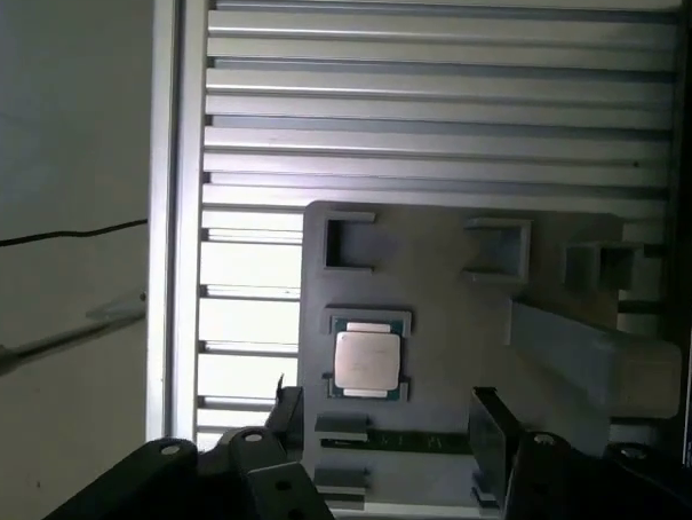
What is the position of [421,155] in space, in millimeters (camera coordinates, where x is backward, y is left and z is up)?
(-314, -52, 73)

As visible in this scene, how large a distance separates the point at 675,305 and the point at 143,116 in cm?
121.0

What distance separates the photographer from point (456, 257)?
12.06 inches

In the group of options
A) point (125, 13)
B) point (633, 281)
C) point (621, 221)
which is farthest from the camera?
point (125, 13)

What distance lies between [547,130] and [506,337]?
145mm

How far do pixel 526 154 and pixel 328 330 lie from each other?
181 mm

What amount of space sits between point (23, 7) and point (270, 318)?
4.392 ft

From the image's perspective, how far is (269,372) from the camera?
12.62 inches

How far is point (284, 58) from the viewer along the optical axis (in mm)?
314

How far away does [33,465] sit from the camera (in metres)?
1.213

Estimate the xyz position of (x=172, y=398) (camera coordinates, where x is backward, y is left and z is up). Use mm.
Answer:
(-324, 125, -99)

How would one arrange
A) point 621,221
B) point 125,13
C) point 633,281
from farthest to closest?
point 125,13, point 621,221, point 633,281

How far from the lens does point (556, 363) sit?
23.2 cm

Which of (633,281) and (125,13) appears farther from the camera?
(125,13)

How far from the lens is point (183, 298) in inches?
12.63

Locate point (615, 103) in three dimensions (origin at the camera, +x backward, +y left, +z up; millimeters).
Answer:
(-306, -186, 107)

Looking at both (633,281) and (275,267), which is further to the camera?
(275,267)

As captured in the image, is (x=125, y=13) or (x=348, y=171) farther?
(x=125, y=13)

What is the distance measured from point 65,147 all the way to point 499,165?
4.003ft

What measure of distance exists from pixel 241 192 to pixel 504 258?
18.4 centimetres

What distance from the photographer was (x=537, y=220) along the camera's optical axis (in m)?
0.305

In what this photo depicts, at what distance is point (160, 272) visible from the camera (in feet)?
1.046

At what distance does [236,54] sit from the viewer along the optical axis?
0.315 meters
